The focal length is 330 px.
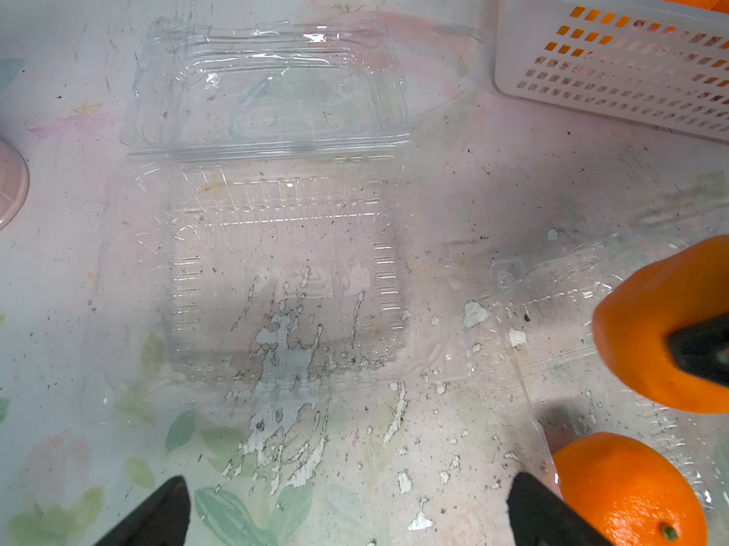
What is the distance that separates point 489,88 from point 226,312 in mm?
309

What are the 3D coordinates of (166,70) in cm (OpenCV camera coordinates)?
(-18.1, -17.2, 29.9)

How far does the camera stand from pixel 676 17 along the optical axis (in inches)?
9.20

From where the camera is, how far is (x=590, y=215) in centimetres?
29.7

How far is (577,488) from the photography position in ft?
0.62

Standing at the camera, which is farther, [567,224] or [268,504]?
[567,224]

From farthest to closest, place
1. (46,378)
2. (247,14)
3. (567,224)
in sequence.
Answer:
(247,14), (567,224), (46,378)

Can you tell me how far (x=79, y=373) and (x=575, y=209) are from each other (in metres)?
0.41

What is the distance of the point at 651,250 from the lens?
0.29 meters

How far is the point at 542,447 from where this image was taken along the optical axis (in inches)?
9.08

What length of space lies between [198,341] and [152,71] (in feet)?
0.78

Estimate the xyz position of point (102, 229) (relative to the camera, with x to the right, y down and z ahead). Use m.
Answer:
(-0.203, -0.032, 0.246)

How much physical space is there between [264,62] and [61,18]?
193mm

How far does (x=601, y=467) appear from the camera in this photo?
0.19 m

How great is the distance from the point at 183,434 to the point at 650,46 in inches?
16.51

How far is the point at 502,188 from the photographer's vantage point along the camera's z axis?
29.6 centimetres

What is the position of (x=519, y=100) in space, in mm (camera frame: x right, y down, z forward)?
(147, -154, 331)

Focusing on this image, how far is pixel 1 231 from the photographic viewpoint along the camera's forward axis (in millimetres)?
238

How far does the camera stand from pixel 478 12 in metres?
0.36

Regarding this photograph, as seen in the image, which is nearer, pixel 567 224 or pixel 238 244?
pixel 238 244

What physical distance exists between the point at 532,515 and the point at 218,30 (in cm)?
40.6

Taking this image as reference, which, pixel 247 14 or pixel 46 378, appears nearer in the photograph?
pixel 46 378

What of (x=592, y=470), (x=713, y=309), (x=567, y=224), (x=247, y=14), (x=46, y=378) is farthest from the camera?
(x=247, y=14)
